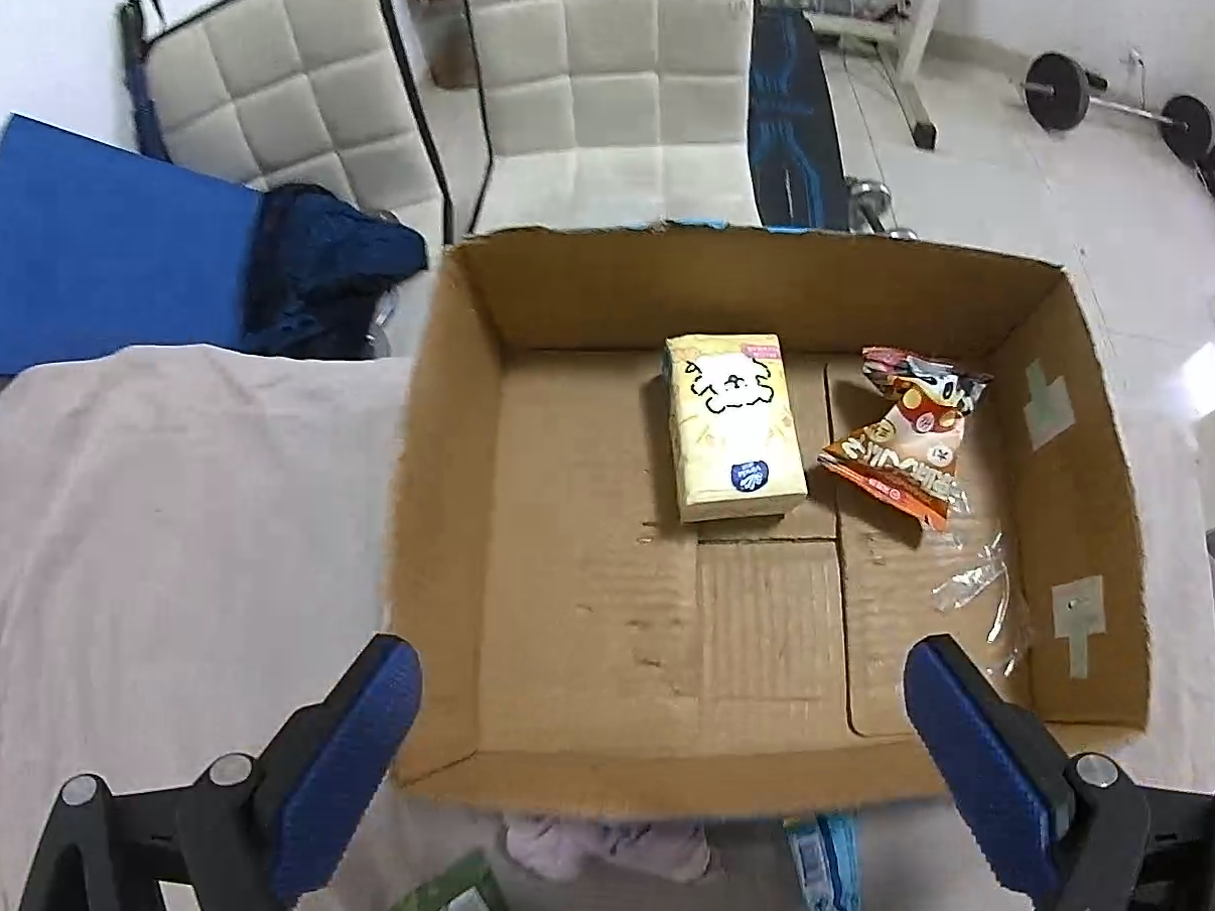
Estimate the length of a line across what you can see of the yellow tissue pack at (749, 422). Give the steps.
True span ≈ 6.6 cm
Edge pixels: (670, 432), (794, 418)
Span in pixels = √((794 − 670)² + (432 − 418)²) = 125 px
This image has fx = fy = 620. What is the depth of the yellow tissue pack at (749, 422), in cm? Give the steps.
Distance from the camera = focal length × true span ÷ span in pixels = 620 × 6.6 ÷ 125 = 32.7 cm
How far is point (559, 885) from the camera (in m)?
0.266
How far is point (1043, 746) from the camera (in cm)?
7.0
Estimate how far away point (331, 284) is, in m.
0.703
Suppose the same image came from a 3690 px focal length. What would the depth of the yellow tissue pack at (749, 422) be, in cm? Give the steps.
Distance from the camera = focal length × true span ÷ span in pixels = 3690 × 6.6 ÷ 125 = 194.8 cm
